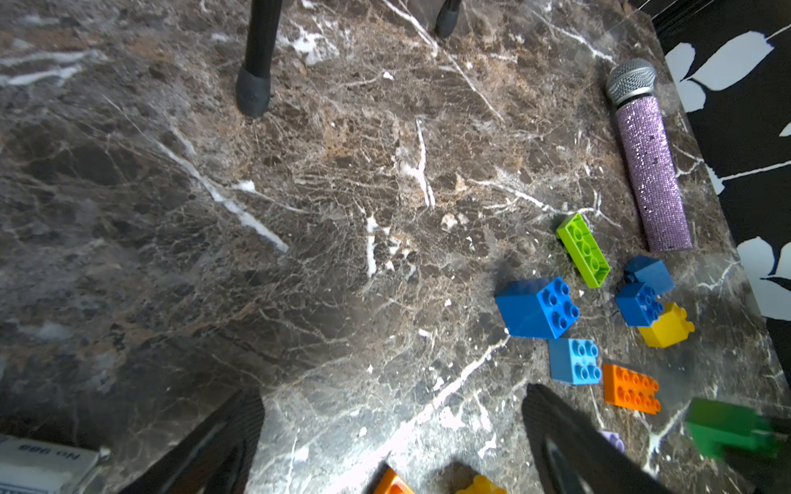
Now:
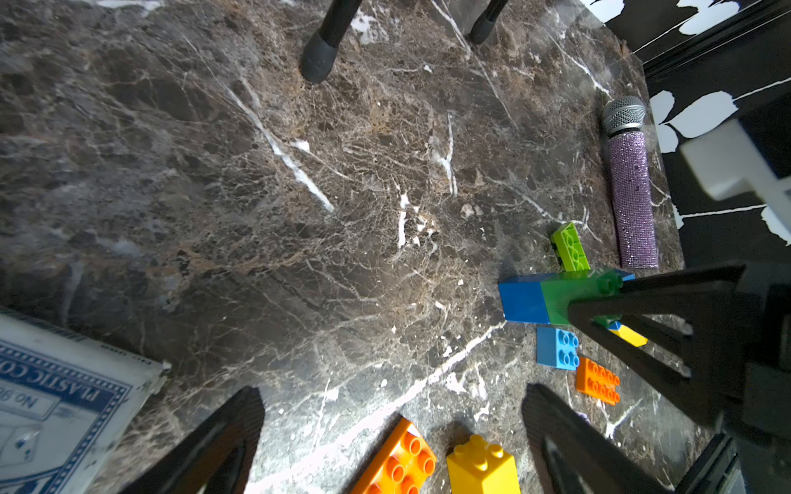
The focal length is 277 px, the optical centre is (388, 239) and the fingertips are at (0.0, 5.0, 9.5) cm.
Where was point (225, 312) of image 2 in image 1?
[168, 382]
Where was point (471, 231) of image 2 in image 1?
[456, 243]
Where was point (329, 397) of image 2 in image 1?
[298, 458]
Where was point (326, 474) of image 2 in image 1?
out of view
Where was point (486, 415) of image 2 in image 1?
[493, 449]
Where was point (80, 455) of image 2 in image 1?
out of view
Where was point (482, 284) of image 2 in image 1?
[475, 300]
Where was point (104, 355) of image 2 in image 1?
[16, 461]
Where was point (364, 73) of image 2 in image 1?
[313, 95]
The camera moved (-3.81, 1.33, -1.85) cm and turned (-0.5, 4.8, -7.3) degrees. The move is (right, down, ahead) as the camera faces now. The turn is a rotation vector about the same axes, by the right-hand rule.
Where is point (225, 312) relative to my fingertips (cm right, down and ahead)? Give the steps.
Match in image 1: (168, 382)
Lens distortion: small
With the camera's turn undone = (168, 382) rotated by (0.5, -4.8, 7.3) degrees = (110, 357)
Disparity in x = 110 − 225 = -115 px
Pixels from centre = 110 − 388 = -278 px
Depth = (focal length × move right − pixels from centre × move ahead) ÷ disparity = (277 × (-3.81) − (-278) × (-1.85)) ÷ (-115) = (-1055.37 − 514.3) ÷ (-115) = -1569.67 ÷ (-115) = 13.6 cm
Right of the camera ≈ -8.0 cm
Down from the camera ≈ 3.4 cm
From the fingertips = (right, down, depth) − fingertips = (-8.0, 3.4, 13.6) − (0.0, 5.0, 9.5) = (-8.0, -1.6, 4.1) cm
Would the fingertips close on that exact spot? no
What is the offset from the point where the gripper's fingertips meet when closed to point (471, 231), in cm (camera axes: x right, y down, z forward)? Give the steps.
Match in image 1: (456, 243)
Lens distortion: small
With the camera's turn undone = (456, 243) rotated by (0.5, -4.8, 7.3) degrees = (431, 248)
Disparity in x = 431 − 471 = -40 px
Pixels from centre = 431 − 388 = 43 px
Depth = (focal length × move right − pixels from centre × move ahead) ÷ disparity = (277 × (-3.81) − 43 × (-1.85)) ÷ (-40) = (-1055.37 − (-79.55)) ÷ (-40) = -975.82 ÷ (-40) = 24.4 cm
Right of the camera = (x − centre x) × depth ÷ focal length = (471 − 388) × 24.4 ÷ 277 = 7.3 cm
Down from the camera = (y − centre y) × depth ÷ focal length = (231 − 239) × 24.4 ÷ 277 = -0.7 cm
From the fingertips = (right, down, depth) − fingertips = (7.3, -0.7, 24.4) − (0.0, 5.0, 9.5) = (7.3, -5.7, 14.9) cm
Would the fingertips close on that exact spot? no
